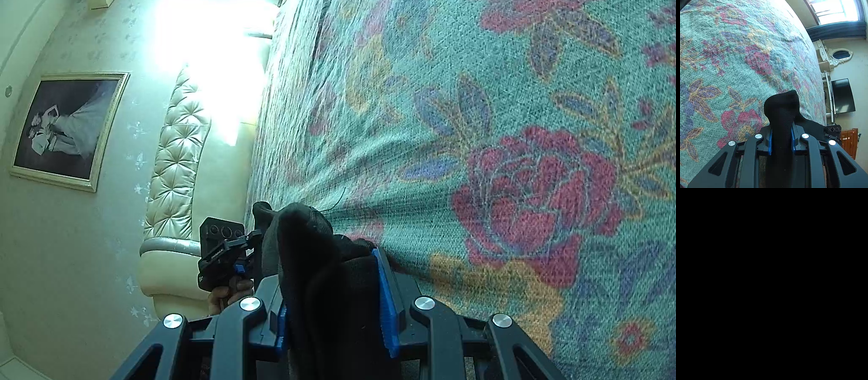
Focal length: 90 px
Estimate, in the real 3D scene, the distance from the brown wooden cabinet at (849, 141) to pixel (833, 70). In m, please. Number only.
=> 2.064
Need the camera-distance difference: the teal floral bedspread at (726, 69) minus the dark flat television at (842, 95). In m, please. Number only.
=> -1.539
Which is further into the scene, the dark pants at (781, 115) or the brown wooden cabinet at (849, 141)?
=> brown wooden cabinet
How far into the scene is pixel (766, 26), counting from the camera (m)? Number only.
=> 0.184
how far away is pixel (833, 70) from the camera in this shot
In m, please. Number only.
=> 2.216
